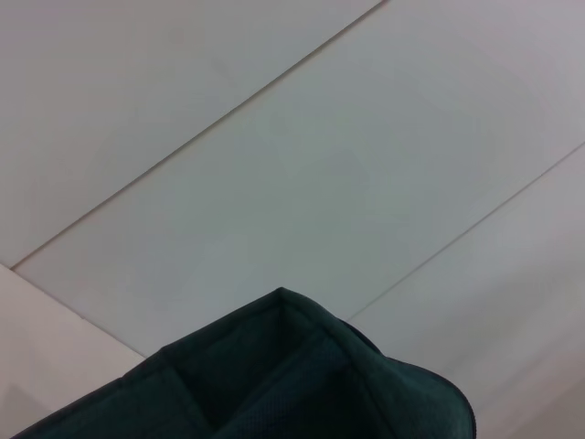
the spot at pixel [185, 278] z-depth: 20.6 in
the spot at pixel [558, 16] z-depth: 21.7 in
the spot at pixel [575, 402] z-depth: 62.0 in
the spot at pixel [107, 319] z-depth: 20.0 in
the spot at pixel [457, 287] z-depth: 32.2 in
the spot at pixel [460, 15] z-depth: 19.1 in
